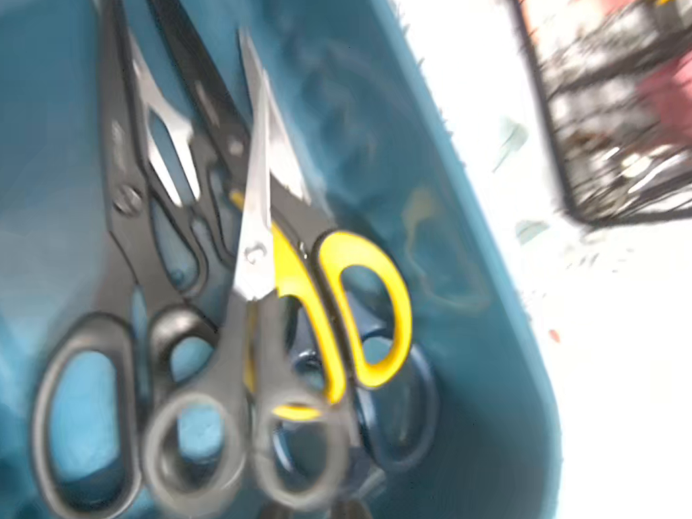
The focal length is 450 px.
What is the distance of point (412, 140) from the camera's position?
0.425 ft

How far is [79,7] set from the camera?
14.5 cm

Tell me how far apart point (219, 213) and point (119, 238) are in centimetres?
3.4

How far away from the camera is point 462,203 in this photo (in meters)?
0.12

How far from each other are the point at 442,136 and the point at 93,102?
0.11 m

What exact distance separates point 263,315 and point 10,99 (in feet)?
0.35

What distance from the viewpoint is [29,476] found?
0.467 feet

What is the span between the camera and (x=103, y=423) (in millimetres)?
149

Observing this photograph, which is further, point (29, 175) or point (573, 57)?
point (573, 57)

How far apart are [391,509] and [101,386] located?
0.11 metres

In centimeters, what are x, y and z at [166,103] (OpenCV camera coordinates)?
(-6.2, -5.0, 15.2)

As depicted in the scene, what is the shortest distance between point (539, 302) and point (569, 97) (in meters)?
0.09

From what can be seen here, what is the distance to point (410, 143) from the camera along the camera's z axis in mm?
131

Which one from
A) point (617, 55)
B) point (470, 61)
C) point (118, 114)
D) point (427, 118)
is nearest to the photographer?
point (427, 118)

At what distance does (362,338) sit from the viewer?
0.17 metres

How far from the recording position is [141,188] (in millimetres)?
148

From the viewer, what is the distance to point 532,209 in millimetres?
213

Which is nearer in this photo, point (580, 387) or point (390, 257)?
point (390, 257)

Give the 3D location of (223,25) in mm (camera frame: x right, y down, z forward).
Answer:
(-45, -78, 160)

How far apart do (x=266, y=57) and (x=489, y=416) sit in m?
0.14

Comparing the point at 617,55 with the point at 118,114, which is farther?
the point at 617,55

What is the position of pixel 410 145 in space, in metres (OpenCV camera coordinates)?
(0.018, -0.030, 0.131)

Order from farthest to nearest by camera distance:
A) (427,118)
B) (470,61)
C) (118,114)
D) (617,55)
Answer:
(617,55)
(470,61)
(118,114)
(427,118)
